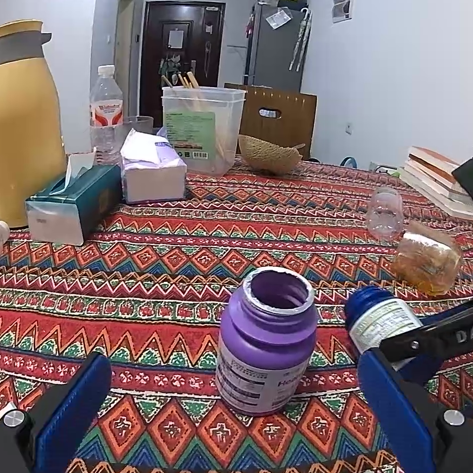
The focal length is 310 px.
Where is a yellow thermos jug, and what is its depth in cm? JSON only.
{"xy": [23, 155], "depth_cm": 33.3}
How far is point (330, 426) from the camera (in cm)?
20.2
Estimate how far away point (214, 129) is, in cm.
55.3
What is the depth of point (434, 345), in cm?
14.3
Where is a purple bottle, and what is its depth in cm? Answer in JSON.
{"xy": [267, 336], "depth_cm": 16.5}
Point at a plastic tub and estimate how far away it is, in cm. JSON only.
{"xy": [200, 118], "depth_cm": 54.0}
